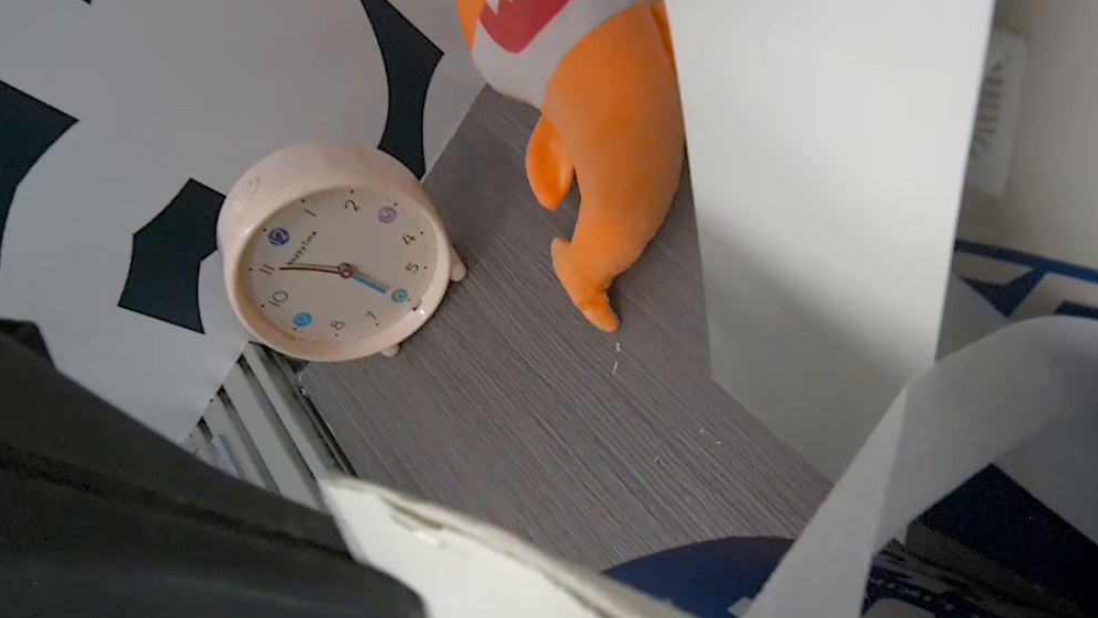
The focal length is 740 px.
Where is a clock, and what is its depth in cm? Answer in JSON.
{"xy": [341, 266], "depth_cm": 43.4}
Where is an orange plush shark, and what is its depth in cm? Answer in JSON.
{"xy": [561, 10], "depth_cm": 36.7}
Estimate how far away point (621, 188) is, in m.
0.384
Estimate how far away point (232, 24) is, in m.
0.455
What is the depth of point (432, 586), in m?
0.105
